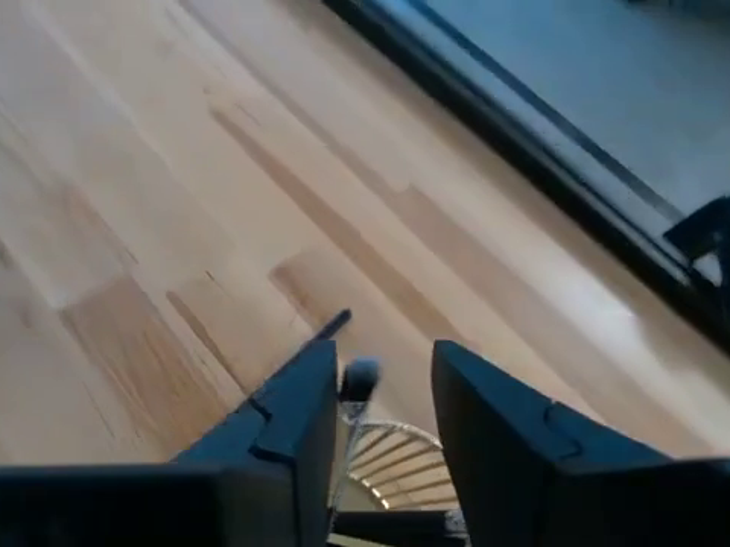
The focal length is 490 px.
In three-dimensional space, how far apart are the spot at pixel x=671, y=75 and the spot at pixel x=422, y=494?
2.394 m
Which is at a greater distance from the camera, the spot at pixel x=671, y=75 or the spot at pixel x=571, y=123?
the spot at pixel x=671, y=75
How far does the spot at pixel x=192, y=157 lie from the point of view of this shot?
0.285 m
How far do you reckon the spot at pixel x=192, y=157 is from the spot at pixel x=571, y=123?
1.717 m
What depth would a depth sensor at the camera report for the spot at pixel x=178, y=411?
0.218 m
